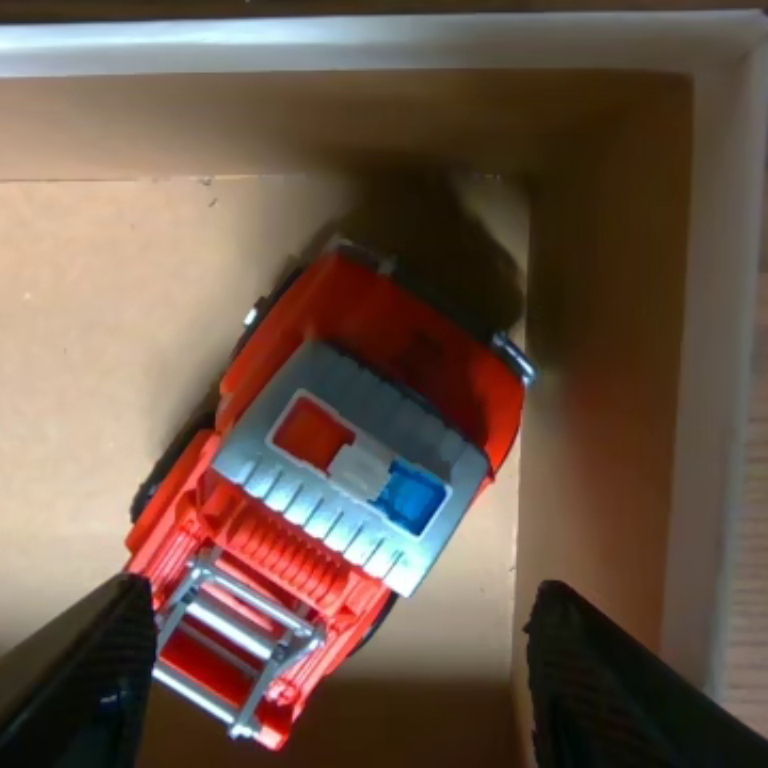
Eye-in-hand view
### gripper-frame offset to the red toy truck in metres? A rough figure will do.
0.00 meters to the left, 0.01 meters up, 0.02 meters forward

